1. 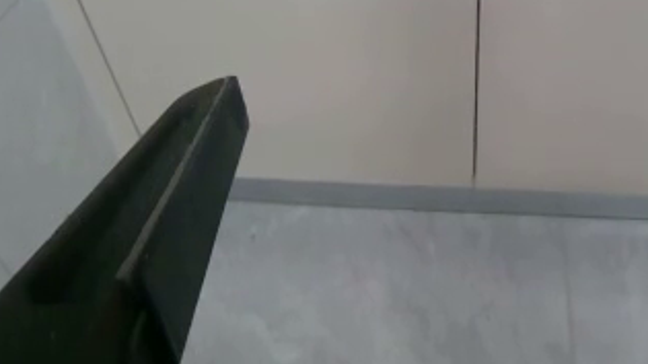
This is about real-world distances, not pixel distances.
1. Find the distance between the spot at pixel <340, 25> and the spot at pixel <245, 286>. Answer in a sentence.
The spot at pixel <245, 286> lies at a distance from the spot at pixel <340, 25> of about 42.1 cm.
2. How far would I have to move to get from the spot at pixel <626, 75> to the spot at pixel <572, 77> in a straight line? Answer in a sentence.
The spot at pixel <626, 75> and the spot at pixel <572, 77> sit about 5.5 cm from each other.
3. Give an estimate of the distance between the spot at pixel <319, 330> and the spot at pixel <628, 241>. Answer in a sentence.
The segment joining the spot at pixel <319, 330> and the spot at pixel <628, 241> has a length of 43.3 cm.
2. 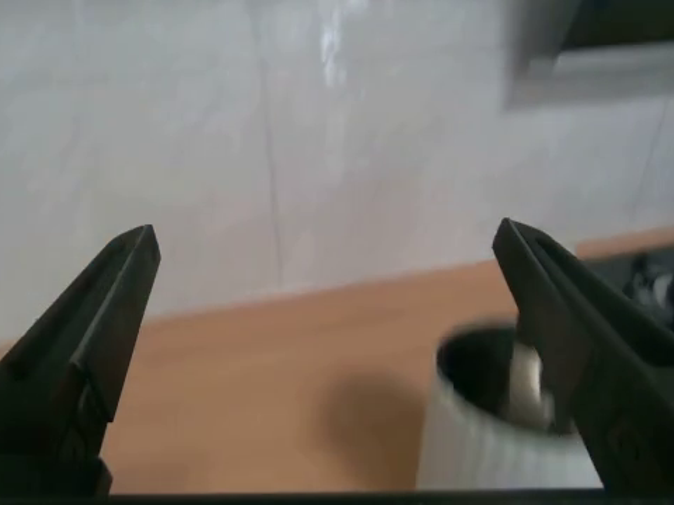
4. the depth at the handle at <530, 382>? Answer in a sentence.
The handle at <530, 382> appears at a camera distance of 35.6 cm.
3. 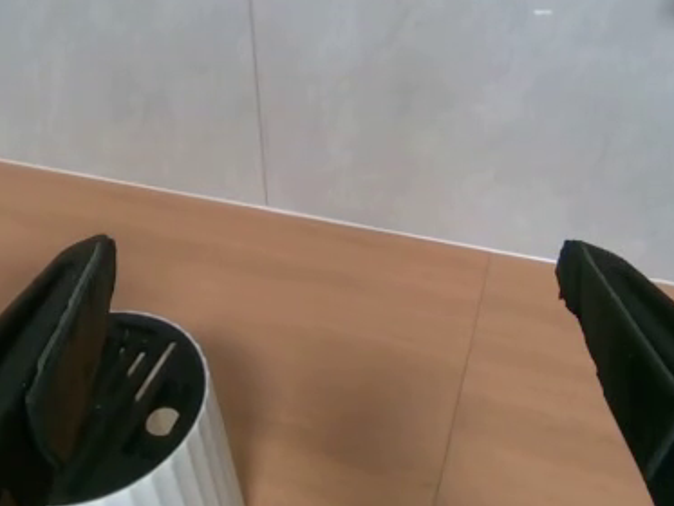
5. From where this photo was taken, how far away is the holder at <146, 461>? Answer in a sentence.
The estimated depth of the holder at <146, 461> from the camera is 31.4 cm.
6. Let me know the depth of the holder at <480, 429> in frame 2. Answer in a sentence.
The camera is separated from the holder at <480, 429> in frame 2 by 31.5 cm.
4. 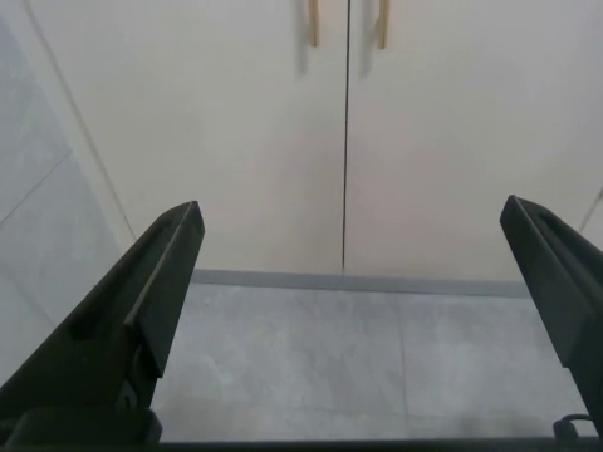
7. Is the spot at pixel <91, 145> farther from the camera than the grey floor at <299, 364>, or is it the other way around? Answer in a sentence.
In this photo, of the spot at pixel <91, 145> and the grey floor at <299, 364>, the more distant one is the grey floor at <299, 364>.
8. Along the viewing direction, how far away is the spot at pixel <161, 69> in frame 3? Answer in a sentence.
Along the camera's viewing axis, the spot at pixel <161, 69> in frame 3 is 74.2 cm out.
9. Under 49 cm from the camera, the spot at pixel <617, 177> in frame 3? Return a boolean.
False
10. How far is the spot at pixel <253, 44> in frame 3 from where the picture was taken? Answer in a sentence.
The estimated depth of the spot at pixel <253, 44> in frame 3 from the camera is 68.2 cm.
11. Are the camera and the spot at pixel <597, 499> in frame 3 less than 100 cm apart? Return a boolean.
True
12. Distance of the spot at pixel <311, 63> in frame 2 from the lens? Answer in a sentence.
The spot at pixel <311, 63> in frame 2 is at a depth of 66.9 cm.
